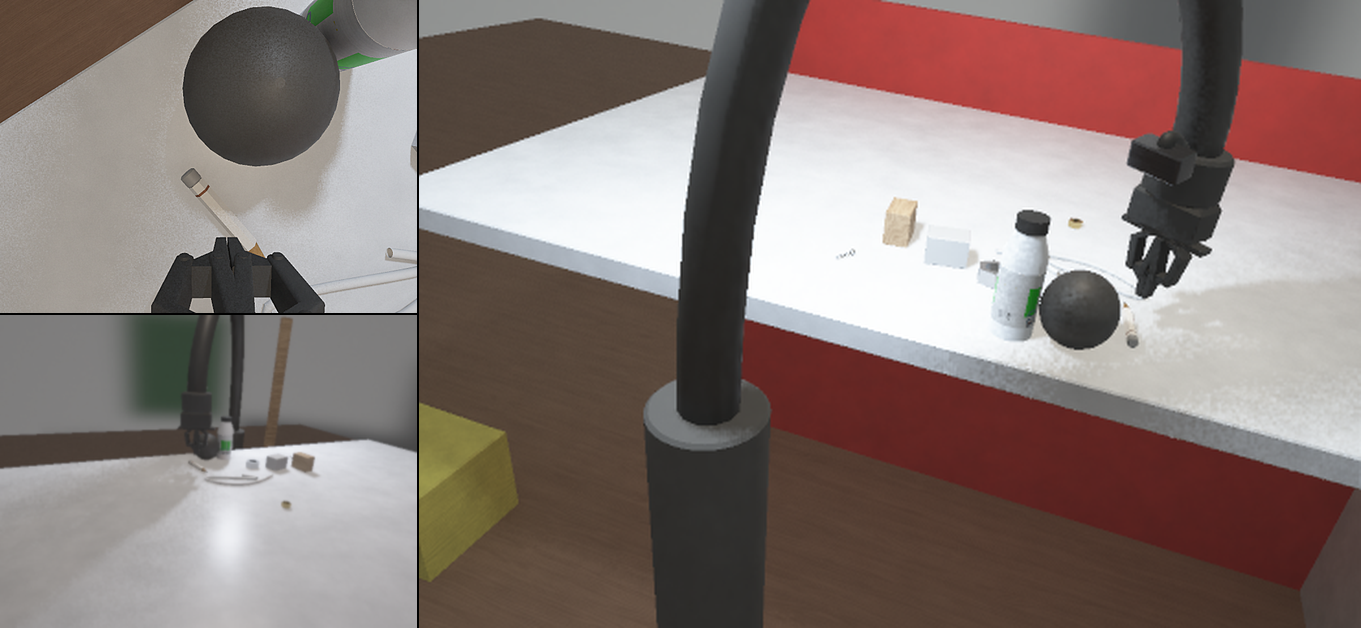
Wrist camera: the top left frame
camera-to-bottle at (365, 28) distance: 102 mm.
camera depth of the pencil at (220, 211): 174 mm.
point (26, 62) vs the ball at (261, 86) farther: Point (26, 62).
camera-to-point (344, 192) distance: 186 mm.
distance from camera to point (289, 260): 192 mm.
distance between the pencil at (220, 211) and the ball at (261, 86): 94 mm.
depth of point (93, 151): 175 mm.
point (309, 263) distance to camera: 193 mm.
